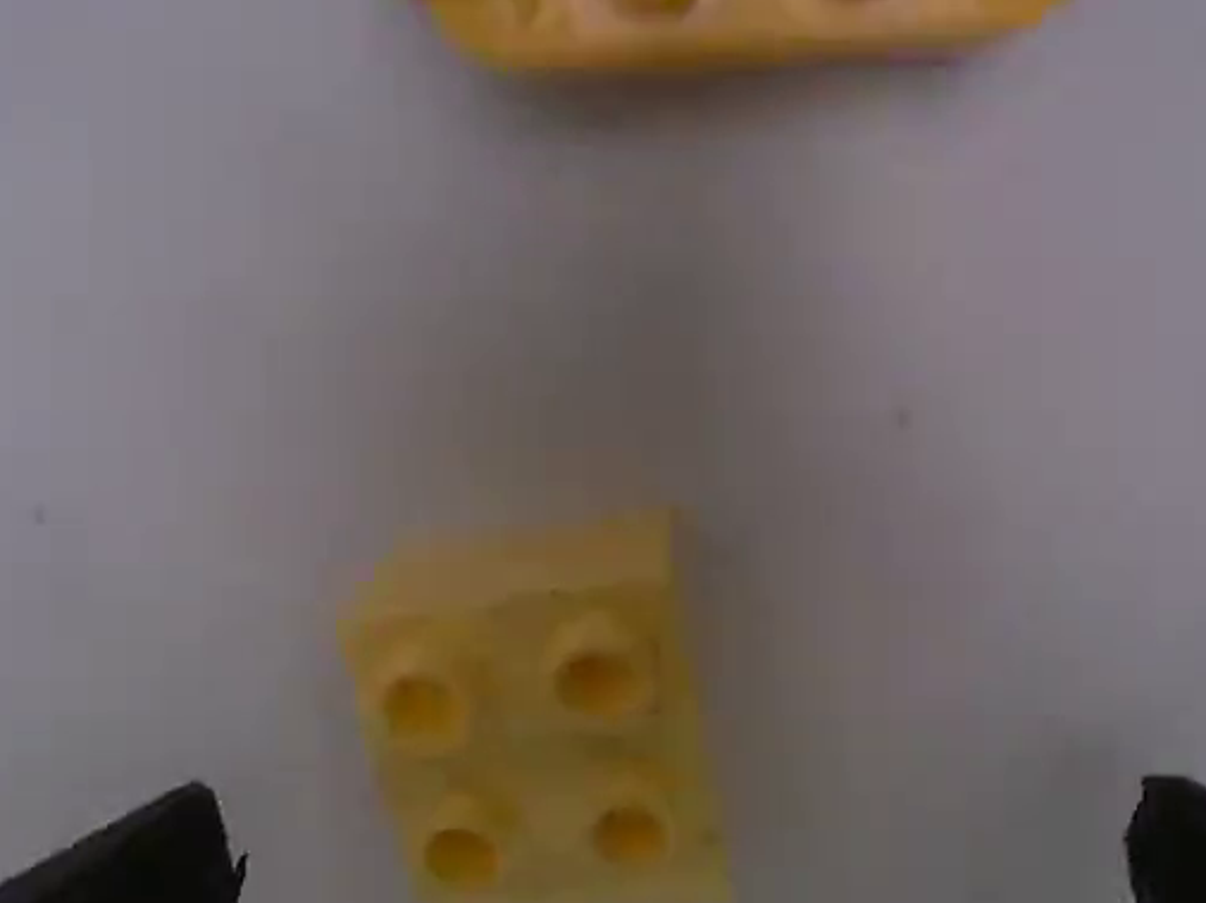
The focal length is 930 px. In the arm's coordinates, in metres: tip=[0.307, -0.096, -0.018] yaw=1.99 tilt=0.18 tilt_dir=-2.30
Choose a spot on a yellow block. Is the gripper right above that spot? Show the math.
Yellow block: pixel (546, 737)
Where the gripper would land: (685, 832)
Error right in the image ≈ -0.013 m
Error up in the image ≈ 0.013 m
Image right, in the arm's axes = (cos(yaw), sin(yaw)) = (cos(1.99), sin(1.99)) = (-0.407, 0.913)
Image up, in the arm's axes = (-sin(yaw), cos(yaw)) = (-0.913, -0.407)
Move = error right · image right + error up · image up = -0.013 · (-0.407, 0.913) + 0.013 · (-0.913, -0.407) = (-0.007, -0.017) m
New position = tip + move = (0.307, -0.096) + (-0.007, -0.017) = (0.300, -0.113) m
Length of the move = √((-0.007)² + (-0.017)²) = 0.018 m
Lined up (within 0.02 m)? 0.018 < 0.02, so yes
